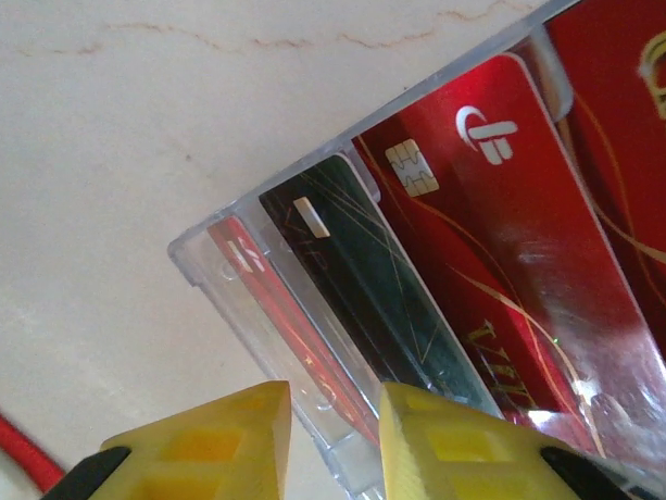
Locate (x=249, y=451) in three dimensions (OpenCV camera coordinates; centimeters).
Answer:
(-1.2, 3.0, 6.3)

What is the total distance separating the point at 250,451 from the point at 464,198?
5.5 cm

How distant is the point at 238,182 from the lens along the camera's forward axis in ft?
0.476

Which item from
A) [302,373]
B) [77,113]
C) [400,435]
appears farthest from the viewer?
[302,373]

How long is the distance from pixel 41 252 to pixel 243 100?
0.084 meters

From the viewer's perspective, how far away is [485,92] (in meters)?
0.065

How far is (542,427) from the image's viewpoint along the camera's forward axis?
0.328 ft

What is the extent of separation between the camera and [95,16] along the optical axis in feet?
0.427

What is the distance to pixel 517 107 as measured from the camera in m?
0.064

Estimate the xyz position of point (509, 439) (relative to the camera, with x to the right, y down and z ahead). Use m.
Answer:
(0.028, 0.030, 0.067)

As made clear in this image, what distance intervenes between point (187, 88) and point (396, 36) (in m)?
0.072

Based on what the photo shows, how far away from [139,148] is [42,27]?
4.4 centimetres

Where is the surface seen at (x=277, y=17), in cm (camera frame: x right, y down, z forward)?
(-1.8, -7.5, 13.8)

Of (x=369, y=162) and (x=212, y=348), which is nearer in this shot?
(x=369, y=162)

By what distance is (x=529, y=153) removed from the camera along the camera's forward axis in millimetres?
66

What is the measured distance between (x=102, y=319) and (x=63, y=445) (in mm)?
50

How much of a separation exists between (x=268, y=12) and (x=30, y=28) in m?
0.073

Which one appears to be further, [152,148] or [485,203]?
[152,148]

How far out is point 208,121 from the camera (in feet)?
0.460

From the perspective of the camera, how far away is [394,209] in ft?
0.286

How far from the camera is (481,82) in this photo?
0.064 m

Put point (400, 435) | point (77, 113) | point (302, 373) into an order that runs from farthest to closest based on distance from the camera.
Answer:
point (302, 373) > point (77, 113) > point (400, 435)
